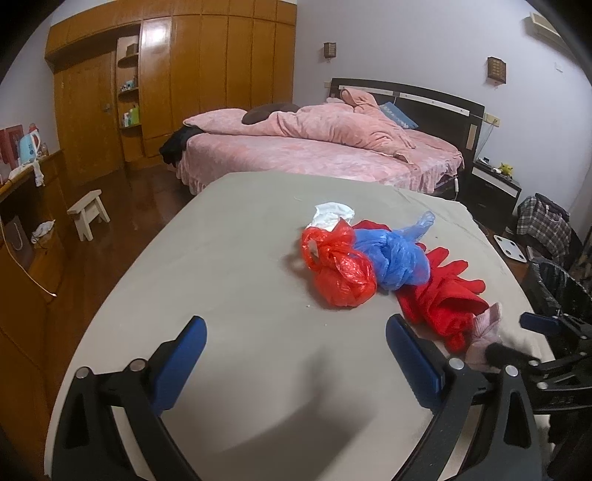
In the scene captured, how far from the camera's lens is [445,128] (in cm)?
159.6

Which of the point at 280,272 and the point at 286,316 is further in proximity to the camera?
the point at 280,272

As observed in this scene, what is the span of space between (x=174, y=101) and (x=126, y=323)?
9.765ft

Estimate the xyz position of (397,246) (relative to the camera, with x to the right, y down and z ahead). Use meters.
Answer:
(0.101, -0.005, 0.211)

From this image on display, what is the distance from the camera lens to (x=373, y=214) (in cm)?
35.5

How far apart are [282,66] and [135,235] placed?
124.32 inches

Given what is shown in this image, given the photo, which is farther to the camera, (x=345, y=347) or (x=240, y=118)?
(x=240, y=118)

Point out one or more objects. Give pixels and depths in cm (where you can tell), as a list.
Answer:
- pink bed [318, 152]: 85.8 cm
- blue plastic bag [398, 255]: 20.7 cm
- red plastic bag [342, 274]: 18.9 cm
- grey table [229, 259]: 25.6 cm
- pink sock ball [485, 340]

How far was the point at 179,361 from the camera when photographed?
76 millimetres

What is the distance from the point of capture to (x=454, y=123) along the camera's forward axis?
150.8 cm

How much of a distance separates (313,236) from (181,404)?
0.634 feet

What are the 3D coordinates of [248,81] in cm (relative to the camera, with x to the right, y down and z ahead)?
(-66.9, -238.1, 247.1)

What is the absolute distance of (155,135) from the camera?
6.969 ft

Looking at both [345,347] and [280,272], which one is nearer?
[345,347]

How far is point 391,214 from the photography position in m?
0.36

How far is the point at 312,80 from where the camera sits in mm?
2603

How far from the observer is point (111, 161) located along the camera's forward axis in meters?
2.17

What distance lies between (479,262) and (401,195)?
21.9 centimetres
